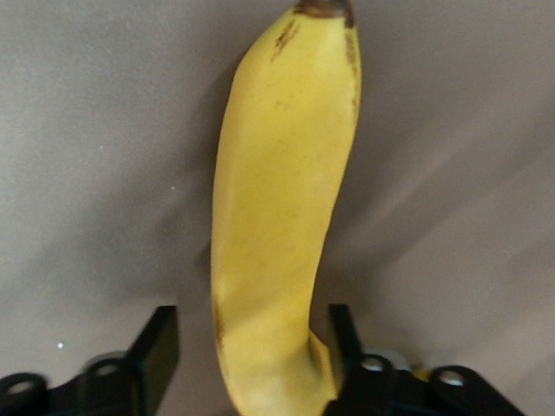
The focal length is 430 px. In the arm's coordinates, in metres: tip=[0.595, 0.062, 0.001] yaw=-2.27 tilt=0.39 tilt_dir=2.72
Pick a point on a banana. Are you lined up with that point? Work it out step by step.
Banana: at (284, 204)
Where the gripper would land: (254, 326)
Error right in the image ≈ 0.010 m
Error up in the image ≈ 0.069 m
Image right, in the arm's axes = (cos(yaw), sin(yaw)) = (cos(-2.27), sin(-2.27)) = (-0.644, -0.765)
Image up, in the arm's axes = (-sin(yaw), cos(yaw)) = (0.765, -0.644)
Move = error right × image right + error up × image up = 0.010 × (-0.644, -0.765) + 0.069 × (0.765, -0.644) = (0.046, -0.052) m
Target = tip + move = (0.595, 0.062) + (0.046, -0.052) = (0.641, 0.010) m
Distance to move = √(0.046² + (-0.052)²) = 0.069 m
Lined up (within 0.02 m)? 0.069 ≥ 0.02, so no
